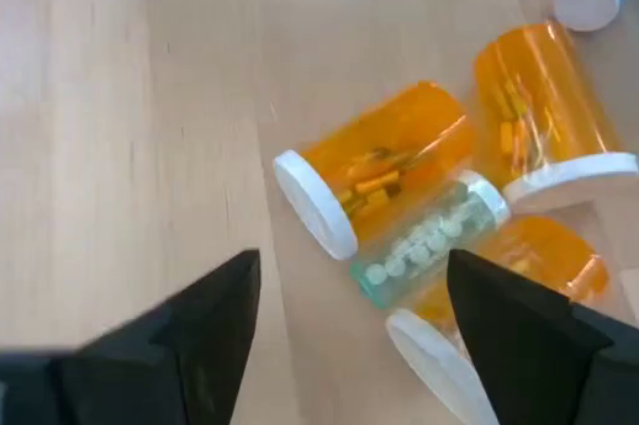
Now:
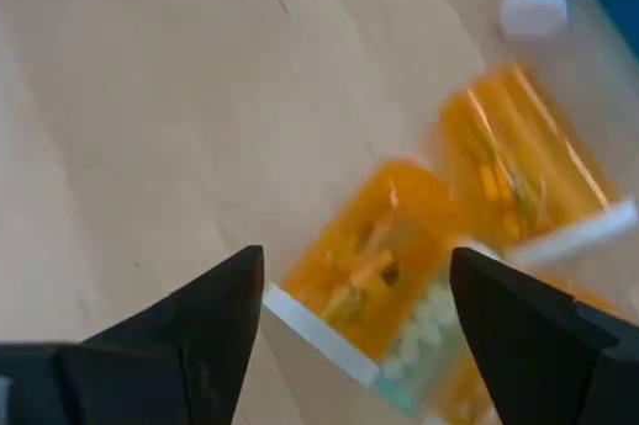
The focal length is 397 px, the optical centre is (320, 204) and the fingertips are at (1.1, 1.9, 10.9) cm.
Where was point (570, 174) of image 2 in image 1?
[578, 123]
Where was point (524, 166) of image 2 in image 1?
[536, 110]
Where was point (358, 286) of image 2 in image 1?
[362, 192]
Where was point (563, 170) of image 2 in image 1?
[572, 119]
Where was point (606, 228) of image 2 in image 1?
[601, 171]
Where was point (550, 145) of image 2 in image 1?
[563, 97]
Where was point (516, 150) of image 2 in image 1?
[532, 95]
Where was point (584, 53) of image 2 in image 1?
[631, 49]
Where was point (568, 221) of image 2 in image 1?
[566, 160]
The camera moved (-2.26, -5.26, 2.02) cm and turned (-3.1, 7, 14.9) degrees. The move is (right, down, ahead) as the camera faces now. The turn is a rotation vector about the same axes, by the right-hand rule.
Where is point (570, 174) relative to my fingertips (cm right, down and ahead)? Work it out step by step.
Same point in image 1: (578, 123)
Lens distortion: small
Corrected for the turn = (578, 123) rotated by (3.1, -7, -14.9) degrees = (488, 52)
Shift in y = 52 − 174 = -122 px
Pixels from centre = 52 − 204 = -152 px
Depth = (focal length × move down − pixels from centre × move ahead) / shift = (397 × (-5.26) − (-152) × 2.02) / (-122) = (-2088.22 − (-307.04)) / (-122) = -1781.18 / (-122) = 14.6 cm
Right of the camera = (x − centre x) × depth / focal length = (570 − 320) × 14.6 / 397 = 9.2 cm
Down from the camera = (y − centre y) × depth / focal length = (174 − 204) × 14.6 / 397 = -1.1 cm
Offset = (right, down, depth) − fingertips = (9.2, -1.1, 14.6) − (1.1, 1.9, 10.9) = (8.1, -3.0, 3.7) cm
If I closed now, would that point be between the fingertips? no
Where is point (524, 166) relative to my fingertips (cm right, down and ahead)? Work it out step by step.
Same point in image 1: (536, 110)
Lens distortion: small
Corrected for the turn = (536, 110) rotated by (3.1, -7, -14.9) degrees = (448, 48)
Shift in y = 48 − 166 = -118 px
Pixels from centre = 48 − 204 = -156 px
Depth = (focal length × move down − pixels from centre × move ahead) / shift = (397 × (-5.26) − (-156) × 2.02) / (-118) = (-2088.22 − (-315.12)) / (-118) = -1773.1 / (-118) = 15.0 cm
Right of the camera ≈ 7.8 cm
Down from the camera ≈ -1.5 cm
Offset = (right, down, depth) − fingertips = (7.8, -1.5, 15.0) − (1.1, 1.9, 10.9) = (6.7, -3.4, 4.1) cm
If I closed now, would that point be between the fingertips? no
